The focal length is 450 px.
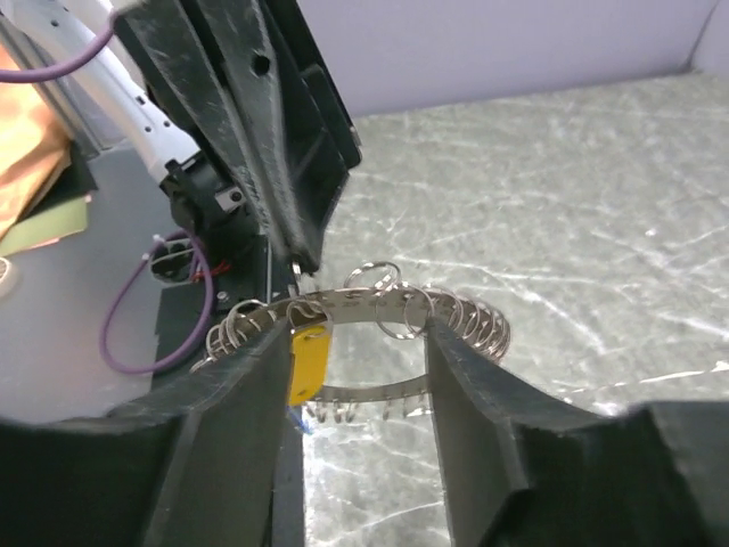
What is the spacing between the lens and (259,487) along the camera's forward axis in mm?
104

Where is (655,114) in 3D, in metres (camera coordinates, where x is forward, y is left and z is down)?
(0.686, -0.437, -0.243)

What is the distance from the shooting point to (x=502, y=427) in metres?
0.062

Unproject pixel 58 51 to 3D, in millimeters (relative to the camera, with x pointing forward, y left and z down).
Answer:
(396, 281, -196)

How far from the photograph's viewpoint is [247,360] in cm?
10.3

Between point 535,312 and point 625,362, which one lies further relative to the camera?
point 535,312

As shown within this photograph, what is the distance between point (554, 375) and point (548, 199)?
0.253 metres

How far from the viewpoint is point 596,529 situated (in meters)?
0.040

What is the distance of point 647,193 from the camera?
584mm

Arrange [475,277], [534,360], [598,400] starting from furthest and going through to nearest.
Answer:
[475,277] → [534,360] → [598,400]

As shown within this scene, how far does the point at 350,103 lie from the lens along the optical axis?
75.3 centimetres

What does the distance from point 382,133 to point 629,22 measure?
43.8 centimetres

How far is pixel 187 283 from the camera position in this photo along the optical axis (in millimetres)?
542

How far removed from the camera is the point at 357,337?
48.5cm

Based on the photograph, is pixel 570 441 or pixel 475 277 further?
pixel 475 277

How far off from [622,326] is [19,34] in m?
0.830

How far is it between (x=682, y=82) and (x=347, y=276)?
0.658 m

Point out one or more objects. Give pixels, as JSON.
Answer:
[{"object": "yellow-capped key", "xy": [308, 364]}]
